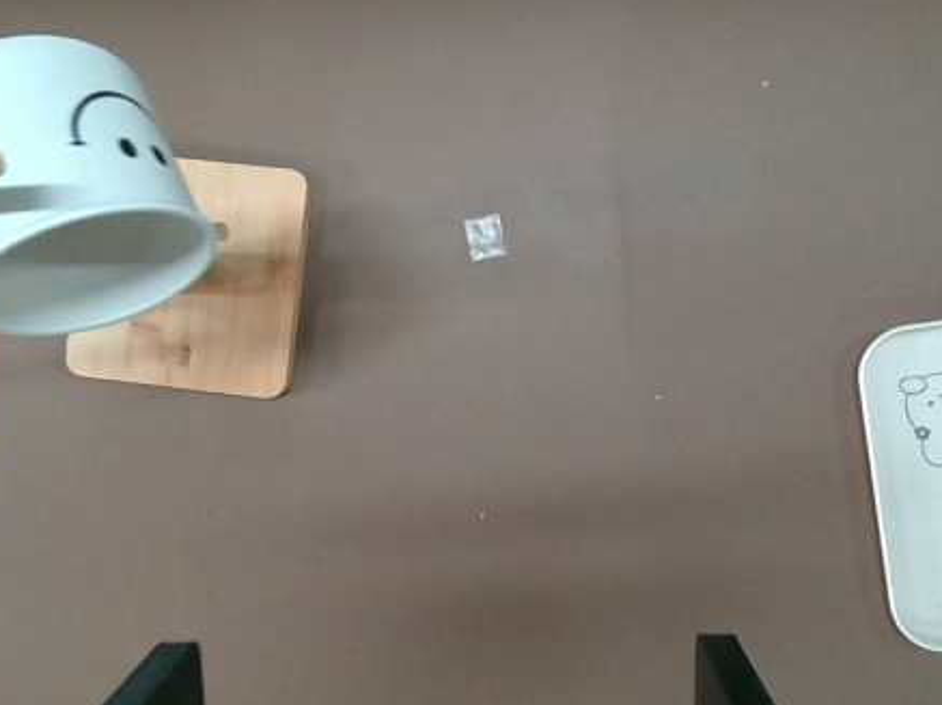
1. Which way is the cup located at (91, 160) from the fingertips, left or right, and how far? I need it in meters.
0.148 m left, roughly.
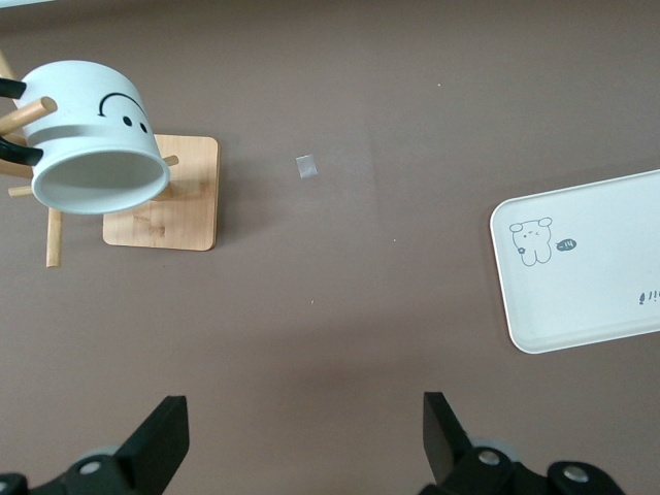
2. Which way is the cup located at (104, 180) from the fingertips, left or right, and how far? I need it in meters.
0.197 m left, roughly.
